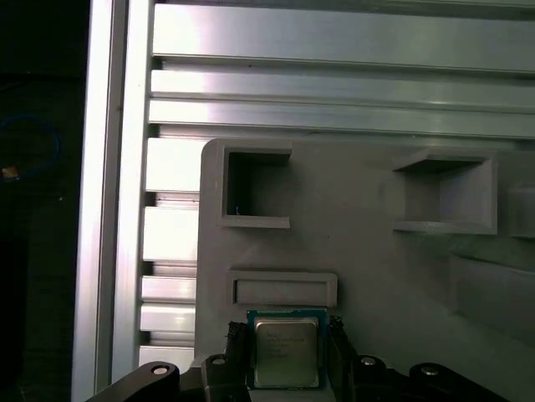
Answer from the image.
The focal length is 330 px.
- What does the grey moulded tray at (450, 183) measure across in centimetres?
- 4.6 cm
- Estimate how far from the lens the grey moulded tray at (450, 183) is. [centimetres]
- 17.5 cm
